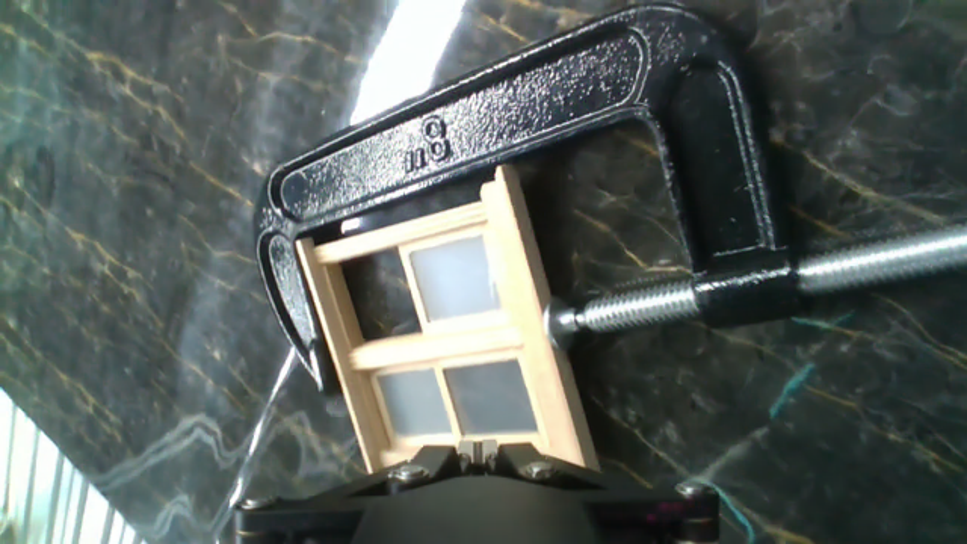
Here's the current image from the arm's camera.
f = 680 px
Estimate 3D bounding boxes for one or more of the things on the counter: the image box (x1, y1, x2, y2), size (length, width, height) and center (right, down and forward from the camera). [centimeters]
black metal C-clamp: [255, 5, 798, 363], [29.2, 12.6, 2.3], [-1.4, -2.9, 33.3] cm

